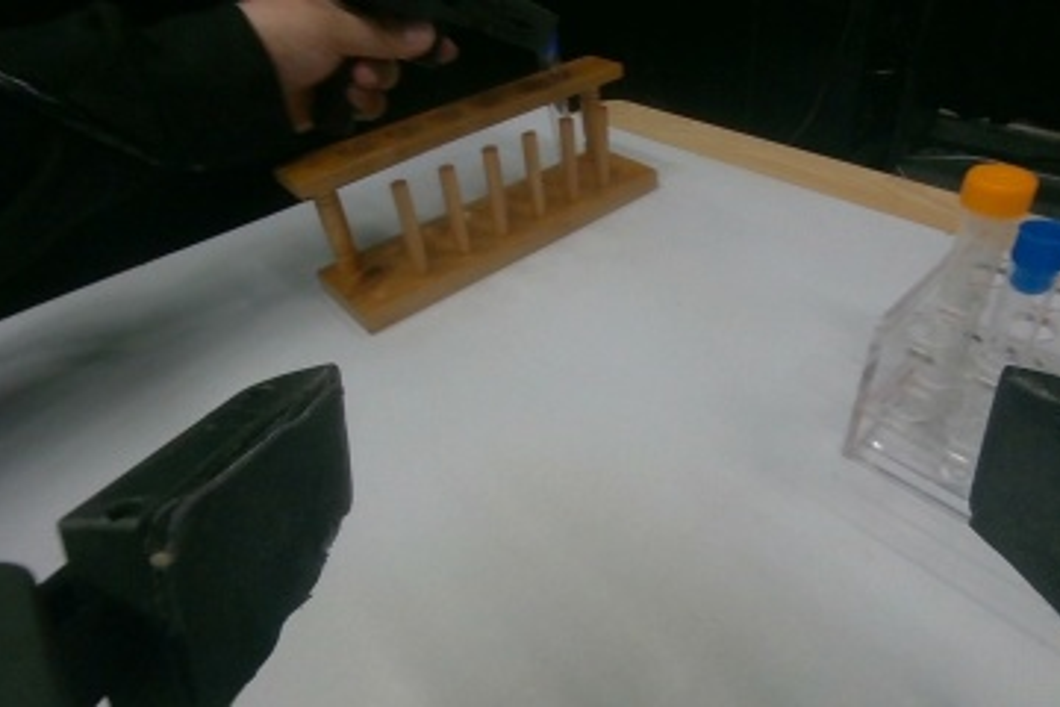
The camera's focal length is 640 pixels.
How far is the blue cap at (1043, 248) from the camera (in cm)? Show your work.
Actual size ≈ 2.3 cm
Edges: (1029, 294), (1053, 221)
Size in the image = √((1053 − 1029)² + (294 − 221)²) = 77 px
Distance from the camera = focal length × actual size ÷ size in the image = 640 × 2.3 ÷ 77 = 19.1 cm
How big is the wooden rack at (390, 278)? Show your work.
Actual size ≈ 20.4 cm
Edges: (332, 246), (609, 129)
Size in the image = √((609 − 332)² + (246 − 129)²) = 301 px
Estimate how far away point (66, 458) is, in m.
0.31
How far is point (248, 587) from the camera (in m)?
0.07
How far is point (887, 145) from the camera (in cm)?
163.8
